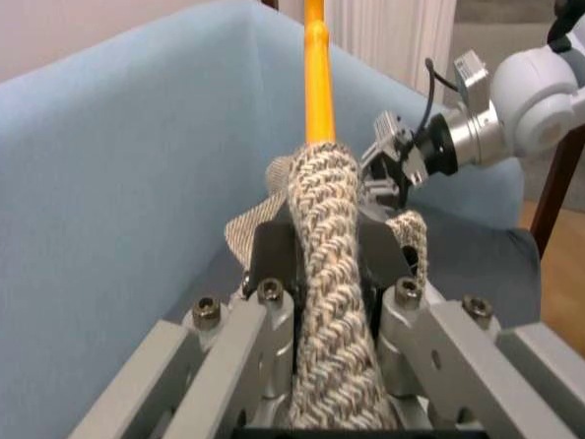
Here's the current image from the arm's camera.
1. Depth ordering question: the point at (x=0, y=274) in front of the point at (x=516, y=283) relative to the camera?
Yes.
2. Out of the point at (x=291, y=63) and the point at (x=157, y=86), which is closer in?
point at (x=157, y=86)
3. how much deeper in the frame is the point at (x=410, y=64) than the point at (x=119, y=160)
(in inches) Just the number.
21.8
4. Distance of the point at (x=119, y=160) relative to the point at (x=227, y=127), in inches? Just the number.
10.2
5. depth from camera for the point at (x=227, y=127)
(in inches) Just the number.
28.7
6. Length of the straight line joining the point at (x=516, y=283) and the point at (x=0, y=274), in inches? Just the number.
31.7
